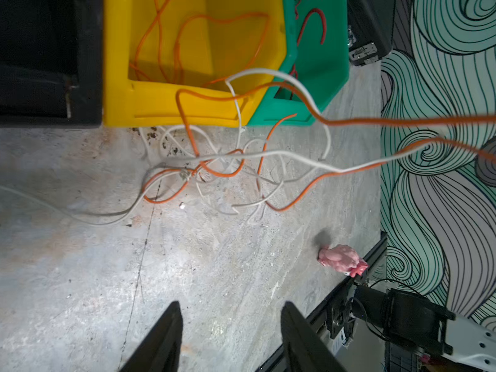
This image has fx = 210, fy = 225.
[request] The black case at pixel (370,14) doesn't move, so does the yellow bin at pixel (217,47) have to travel farther from the camera or closer to the camera to get to it?
[reply] Farther
[request] If you use the black case at pixel (370,14) as a reference, is the yellow bin at pixel (217,47) on the left or the right in the photo?
[reply] Left
[request] Down or up in the image: which way moves the gripper away from the black case at pixel (370,14)?
[reply] Down
